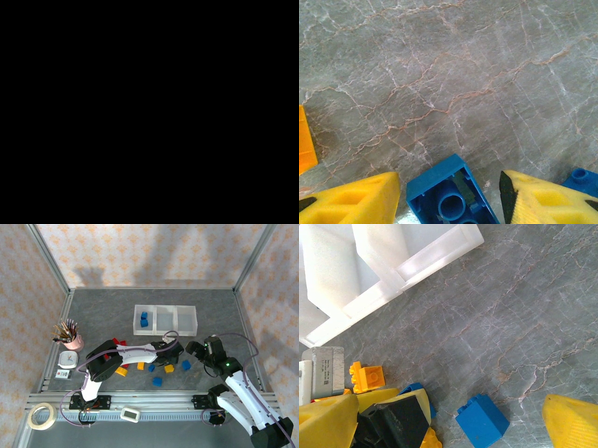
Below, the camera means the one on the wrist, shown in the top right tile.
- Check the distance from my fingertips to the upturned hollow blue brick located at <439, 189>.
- 0.7 cm.
